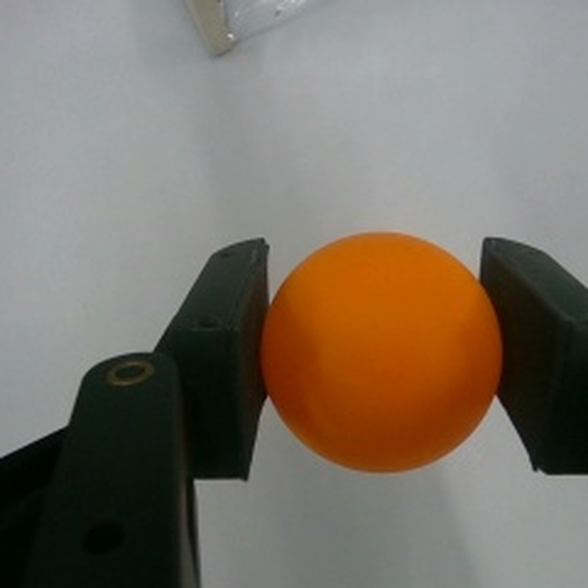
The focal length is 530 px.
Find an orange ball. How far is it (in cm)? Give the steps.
Position in the image: (380, 346)
Endpoints: (380, 233), (380, 471)
Size in pixels = 471 - 233 = 238 px
Real size ~ 4.3 cm
Depth = focal length * real size / size in pixels = 530 * 4.3 / 238 = 9.6 cm
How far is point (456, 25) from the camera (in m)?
0.229
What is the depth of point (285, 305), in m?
0.095
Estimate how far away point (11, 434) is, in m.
0.242
